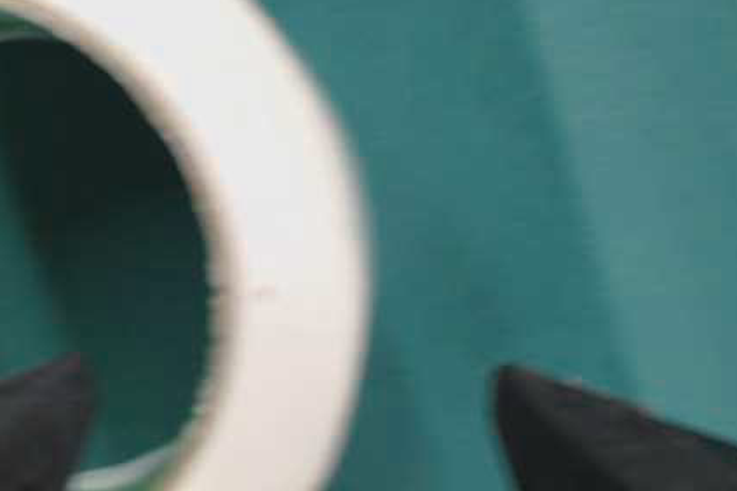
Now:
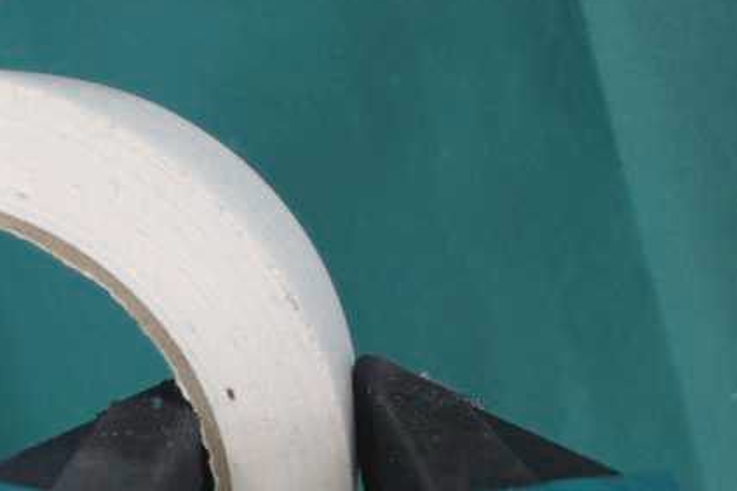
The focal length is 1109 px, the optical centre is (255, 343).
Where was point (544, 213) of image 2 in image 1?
[455, 251]
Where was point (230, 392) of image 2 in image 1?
moved
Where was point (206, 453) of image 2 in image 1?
moved
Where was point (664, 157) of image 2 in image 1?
[662, 154]
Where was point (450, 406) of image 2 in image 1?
on the gripper
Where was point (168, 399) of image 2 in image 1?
on the gripper
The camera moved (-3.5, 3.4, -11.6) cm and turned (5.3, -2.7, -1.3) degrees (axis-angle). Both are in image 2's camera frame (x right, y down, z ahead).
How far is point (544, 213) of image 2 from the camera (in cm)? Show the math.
Same point in image 1: (455, 251)
Lens distortion: small
Corrected for the turn = (455, 251) rotated by (-5.3, 2.7, 1.3) degrees = (510, 359)
Shift in y = 359 - 213 = 146 px
Pixels from centre = 359 - 343 = 16 px
Depth = (focal length × move down - pixels from centre × move ahead) / shift = (1109 × 3.4 - 16 × (-11.6)) / 146 = (3770.6 - (-185.6)) / 146 = 3956.2 / 146 = 27.1 cm
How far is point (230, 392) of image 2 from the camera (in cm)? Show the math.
Same point in image 1: it moved, so can't triangulate
Depth by eye ≈ 12.6 cm
